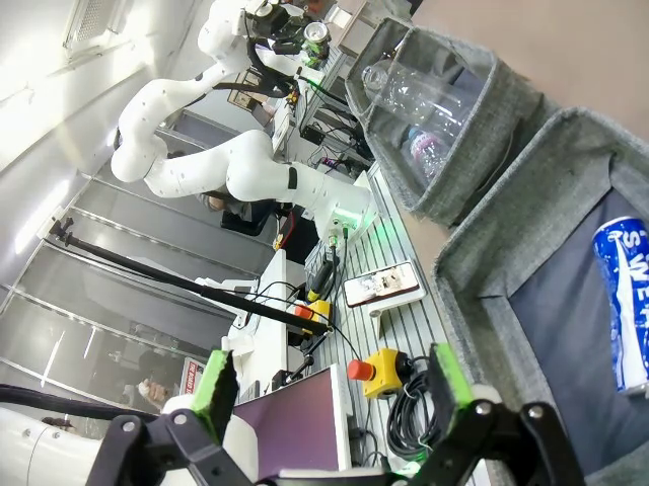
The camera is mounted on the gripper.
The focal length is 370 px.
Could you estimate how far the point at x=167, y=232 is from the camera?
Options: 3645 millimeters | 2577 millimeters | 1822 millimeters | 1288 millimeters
3645 millimeters
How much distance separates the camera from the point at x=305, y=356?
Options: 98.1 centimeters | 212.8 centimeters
98.1 centimeters
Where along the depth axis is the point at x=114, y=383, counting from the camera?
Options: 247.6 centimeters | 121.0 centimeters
247.6 centimeters
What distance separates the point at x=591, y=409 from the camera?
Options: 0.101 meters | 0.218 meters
0.218 meters
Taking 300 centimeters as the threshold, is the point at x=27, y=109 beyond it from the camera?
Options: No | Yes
No
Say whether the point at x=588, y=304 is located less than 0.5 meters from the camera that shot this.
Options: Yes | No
Yes
